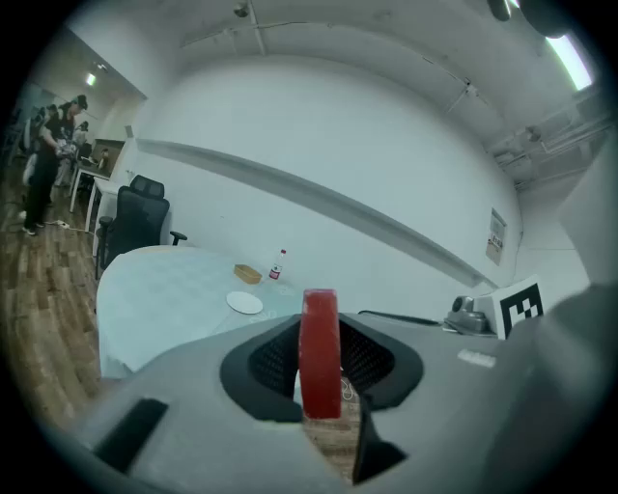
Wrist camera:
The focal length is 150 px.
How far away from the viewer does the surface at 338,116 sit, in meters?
0.948 m
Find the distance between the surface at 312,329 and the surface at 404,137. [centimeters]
145.7 cm
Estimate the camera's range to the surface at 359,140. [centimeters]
94.1 cm
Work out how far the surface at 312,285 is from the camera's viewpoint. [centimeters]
113.9 cm
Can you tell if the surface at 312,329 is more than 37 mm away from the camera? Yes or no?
yes
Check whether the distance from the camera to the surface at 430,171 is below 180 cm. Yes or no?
yes
